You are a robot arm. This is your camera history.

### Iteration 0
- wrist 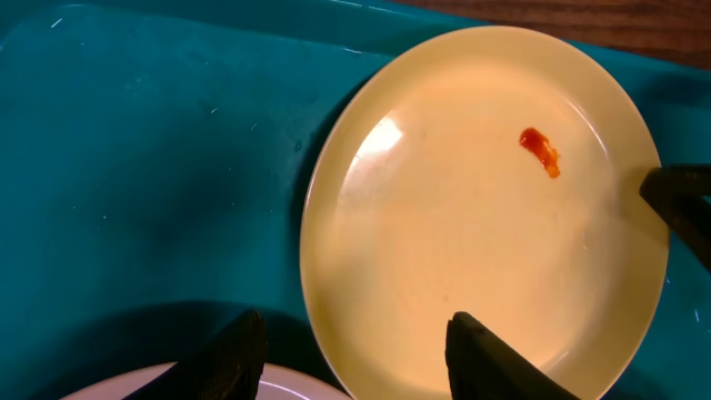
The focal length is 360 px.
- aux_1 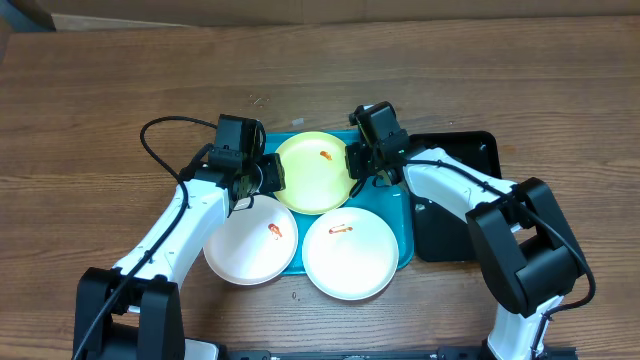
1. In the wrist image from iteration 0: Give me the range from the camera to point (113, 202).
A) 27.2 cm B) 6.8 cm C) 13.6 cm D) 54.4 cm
C

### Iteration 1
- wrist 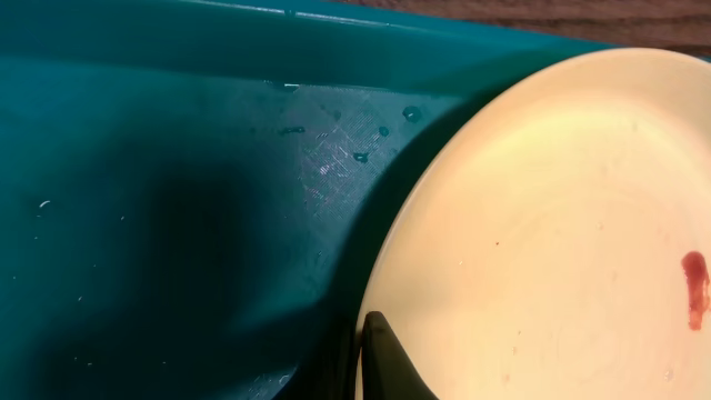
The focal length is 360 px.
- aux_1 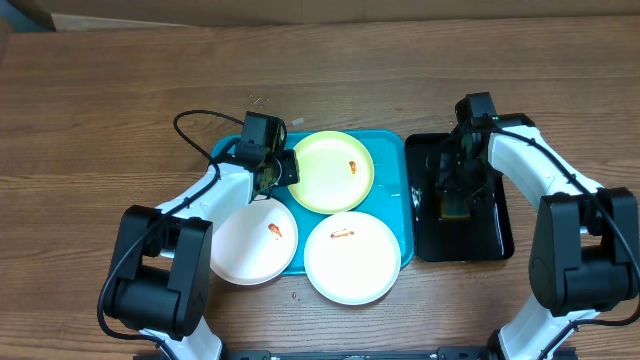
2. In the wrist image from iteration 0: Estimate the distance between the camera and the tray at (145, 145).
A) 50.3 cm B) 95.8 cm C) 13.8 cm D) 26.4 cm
C
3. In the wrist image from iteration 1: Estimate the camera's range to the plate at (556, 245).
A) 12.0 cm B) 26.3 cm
A
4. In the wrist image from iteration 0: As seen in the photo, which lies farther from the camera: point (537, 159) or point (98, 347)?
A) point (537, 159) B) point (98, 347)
A
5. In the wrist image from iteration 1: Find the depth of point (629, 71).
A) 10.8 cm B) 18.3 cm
A
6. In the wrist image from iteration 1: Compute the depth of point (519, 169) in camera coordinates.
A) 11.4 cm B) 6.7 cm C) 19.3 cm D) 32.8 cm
A
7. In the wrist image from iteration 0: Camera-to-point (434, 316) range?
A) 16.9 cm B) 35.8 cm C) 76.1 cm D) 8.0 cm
A
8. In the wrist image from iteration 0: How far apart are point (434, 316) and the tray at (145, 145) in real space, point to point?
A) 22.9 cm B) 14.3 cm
B
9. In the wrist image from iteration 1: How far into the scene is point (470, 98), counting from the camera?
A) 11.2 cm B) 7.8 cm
A
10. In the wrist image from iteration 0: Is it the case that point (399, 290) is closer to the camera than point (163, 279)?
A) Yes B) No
B
